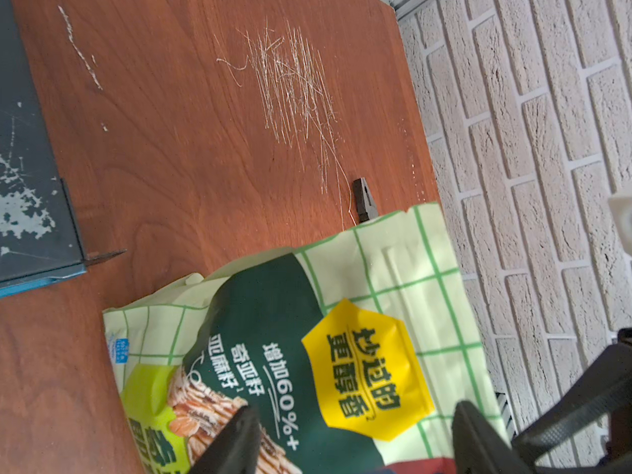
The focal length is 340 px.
The point at (377, 401) and the point at (149, 43): which is further from the camera?
1) the point at (149, 43)
2) the point at (377, 401)
1
Please determine whether the point at (330, 164) is closer to the camera than the point at (415, 125).
1) No
2) Yes
2
Checking: how far is the point at (499, 377) from my camera right now?
1) 24.2 inches
2) 65.6 inches
3) 39.9 inches
1
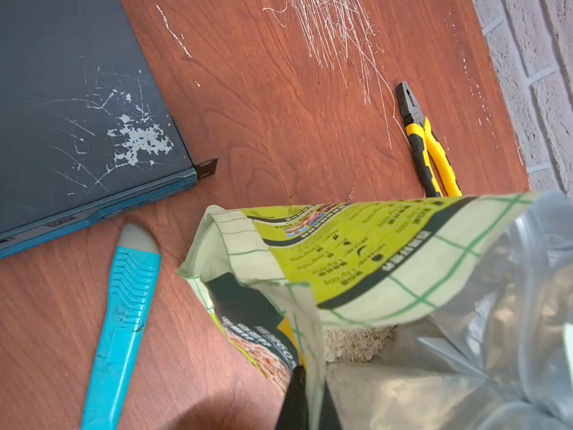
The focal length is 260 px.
The point at (153, 180) and the point at (330, 149): which is further from the camera?
1) the point at (330, 149)
2) the point at (153, 180)
1
Please determine whether the point at (181, 206) is closer to the camera than the point at (80, 169).
1) Yes
2) No
2
Checking: how far is the point at (59, 27) from my camera right now?
1) 16.4 inches
2) 8.0 inches
3) 3.9 inches
2
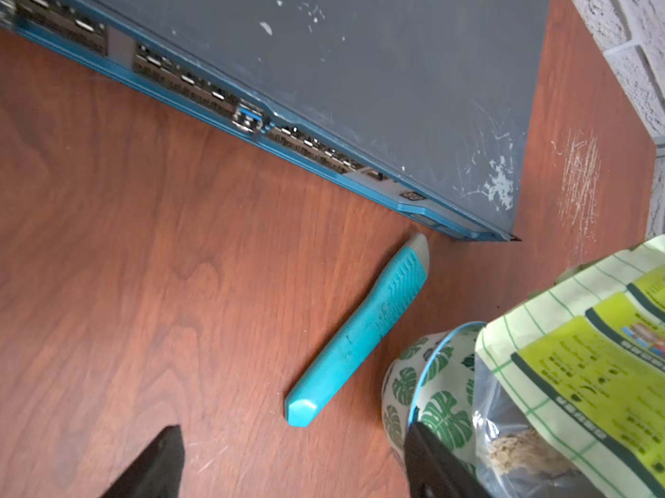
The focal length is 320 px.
The point at (192, 388) and the point at (439, 36): which is further from the camera?
1) the point at (439, 36)
2) the point at (192, 388)
1
Please determine whether the point at (354, 201) is closer to the camera than the point at (133, 258).
1) Yes
2) No
2
Checking: how far is the point at (228, 67) from my camera right now?
1) 3.0 inches
2) 5.1 inches
2
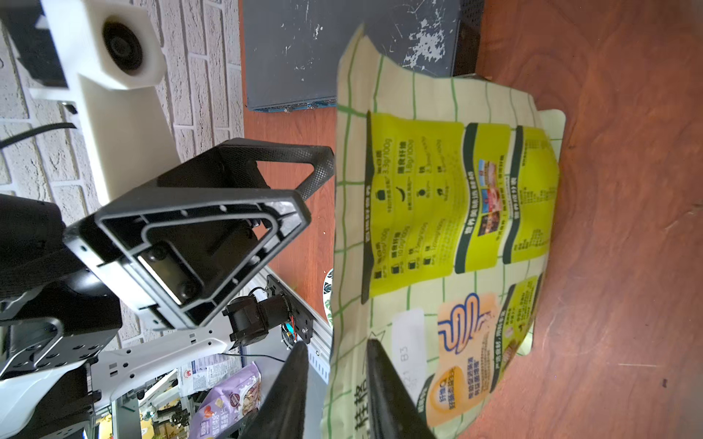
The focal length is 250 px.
The point at (522, 29) and the point at (465, 217): which is further from the camera?
1) the point at (465, 217)
2) the point at (522, 29)
2
Please determine whether the point at (551, 388) is closer to the camera than the point at (365, 399).
1) No
2) Yes
1
Checking: how far is the point at (527, 375) from my camera right now?
1) 5.4 inches
2) 1.8 inches
3) 9.3 inches
4) 3.1 inches
3
